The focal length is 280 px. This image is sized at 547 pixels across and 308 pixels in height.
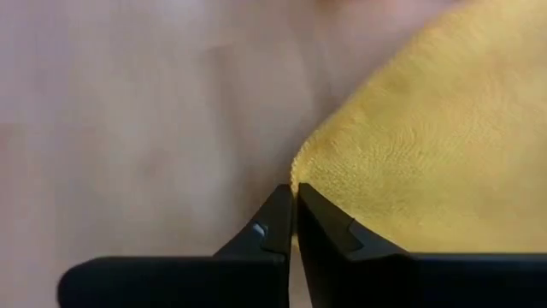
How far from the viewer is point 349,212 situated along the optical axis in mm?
112

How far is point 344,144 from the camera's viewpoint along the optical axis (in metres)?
0.116

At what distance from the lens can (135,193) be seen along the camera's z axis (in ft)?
0.381

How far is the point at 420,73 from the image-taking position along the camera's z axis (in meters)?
0.121

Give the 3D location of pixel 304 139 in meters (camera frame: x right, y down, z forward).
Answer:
(0.014, -0.005, 0.120)

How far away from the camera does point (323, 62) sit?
0.124 meters

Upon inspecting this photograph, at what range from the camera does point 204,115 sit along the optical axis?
120 mm

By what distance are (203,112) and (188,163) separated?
2.3 cm

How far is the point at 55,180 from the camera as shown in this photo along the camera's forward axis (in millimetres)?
116

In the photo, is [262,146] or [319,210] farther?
[262,146]

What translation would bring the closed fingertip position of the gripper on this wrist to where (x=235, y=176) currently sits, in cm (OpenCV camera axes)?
(-2.6, -0.8, 0.8)

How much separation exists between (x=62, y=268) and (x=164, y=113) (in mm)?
75

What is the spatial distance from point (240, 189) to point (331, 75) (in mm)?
64

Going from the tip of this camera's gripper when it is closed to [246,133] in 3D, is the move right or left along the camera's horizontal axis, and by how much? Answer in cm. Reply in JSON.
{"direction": "left", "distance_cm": 2.1}

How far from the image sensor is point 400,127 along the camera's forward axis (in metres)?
0.117

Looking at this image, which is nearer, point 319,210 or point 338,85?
point 319,210

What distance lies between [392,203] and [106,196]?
0.390ft

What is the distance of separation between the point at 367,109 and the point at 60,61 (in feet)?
0.447

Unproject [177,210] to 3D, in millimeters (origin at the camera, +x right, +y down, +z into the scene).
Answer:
(-39, 24, 115)

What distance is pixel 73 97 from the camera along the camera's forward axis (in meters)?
0.120

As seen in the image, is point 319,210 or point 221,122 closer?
point 319,210

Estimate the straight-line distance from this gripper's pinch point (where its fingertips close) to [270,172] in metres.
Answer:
0.017

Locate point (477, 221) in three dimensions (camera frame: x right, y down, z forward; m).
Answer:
(0.086, 0.029, 0.115)

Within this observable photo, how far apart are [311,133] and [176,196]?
63 millimetres

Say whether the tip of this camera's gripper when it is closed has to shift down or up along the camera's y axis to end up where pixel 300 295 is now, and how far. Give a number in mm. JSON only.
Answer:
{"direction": "down", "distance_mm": 39}
